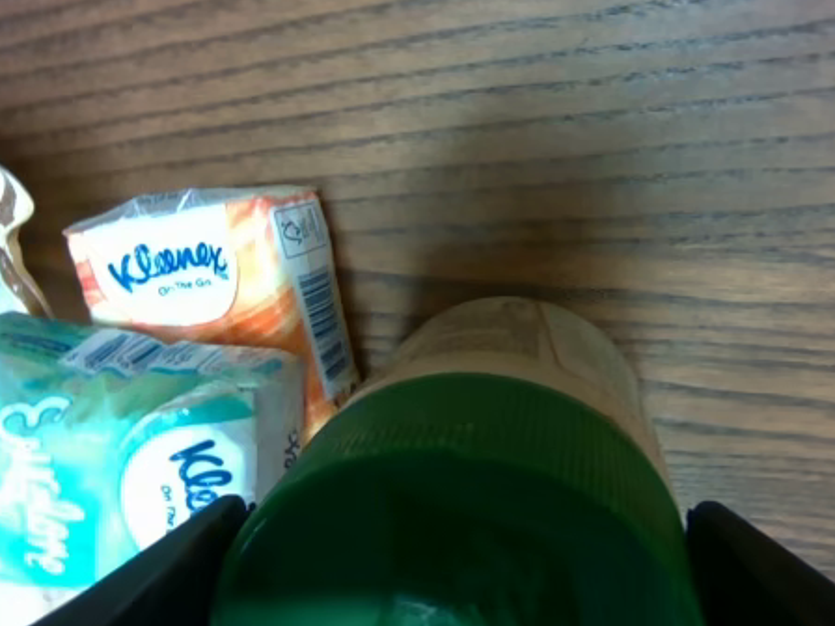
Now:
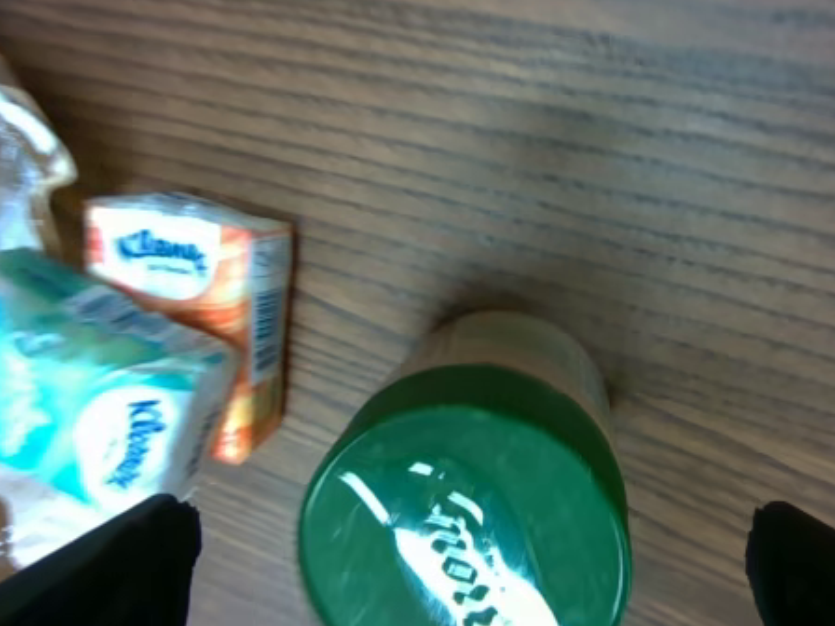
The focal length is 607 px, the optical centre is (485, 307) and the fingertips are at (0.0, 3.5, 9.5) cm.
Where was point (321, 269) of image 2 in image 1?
[369, 234]
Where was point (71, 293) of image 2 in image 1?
[70, 345]
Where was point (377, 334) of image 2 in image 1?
[463, 292]
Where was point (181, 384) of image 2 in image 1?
[234, 411]
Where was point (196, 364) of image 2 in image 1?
[246, 379]
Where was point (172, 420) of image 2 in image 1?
[237, 462]
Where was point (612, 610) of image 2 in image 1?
out of view
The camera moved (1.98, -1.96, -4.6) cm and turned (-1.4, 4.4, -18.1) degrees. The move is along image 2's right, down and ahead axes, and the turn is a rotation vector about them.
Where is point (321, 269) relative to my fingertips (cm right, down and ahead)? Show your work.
In image 1: (369, 234)
Lens distortion: small
Corrected for the turn = (369, 234) rotated by (1.4, -4.4, 18.1) degrees = (352, 177)
Disparity in y = 177 − 269 = -92 px
Pixels from centre = 177 − 307 = -130 px
Depth = (focal length × move down − pixels from centre × move ahead) ÷ disparity = (607 × (-1.96) − (-130) × (-4.6)) ÷ (-92) = (-1189.72 − 598) ÷ (-92) = -1787.72 ÷ (-92) = 19.4 cm
Right of the camera = (x − centre x) × depth ÷ focal length = (321 − 485) × 19.4 ÷ 607 = -5.2 cm
Down from the camera = (y − centre y) × depth ÷ focal length = (269 − 307) × 19.4 ÷ 607 = -1.2 cm
Offset = (right, down, depth) − fingertips = (-5.2, -1.2, 19.4) − (0.0, 3.5, 9.5) = (-5.2, -4.7, 9.9) cm
Between the fingers? no
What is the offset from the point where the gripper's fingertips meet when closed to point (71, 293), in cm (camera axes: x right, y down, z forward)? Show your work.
In image 1: (70, 345)
Lens distortion: small
Corrected for the turn = (70, 345) rotated by (1.4, -4.4, 18.1) degrees = (9, 186)
Disparity in y = 186 − 293 = -107 px
Pixels from centre = 186 − 307 = -121 px
Depth = (focal length × move down − pixels from centre × move ahead) ÷ disparity = (607 × (-1.96) − (-121) × (-4.6)) ÷ (-107) = (-1189.72 − 556.6) ÷ (-107) = -1746.32 ÷ (-107) = 16.3 cm
Right of the camera = (x − centre x) × depth ÷ focal length = (71 − 485) × 16.3 ÷ 607 = -11.1 cm
Down from the camera = (y − centre y) × depth ÷ focal length = (293 − 307) × 16.3 ÷ 607 = -0.4 cm
Offset = (right, down, depth) − fingertips = (-11.1, -0.4, 16.3) − (0.0, 3.5, 9.5) = (-11.1, -3.9, 6.8) cm
Between the fingers? no
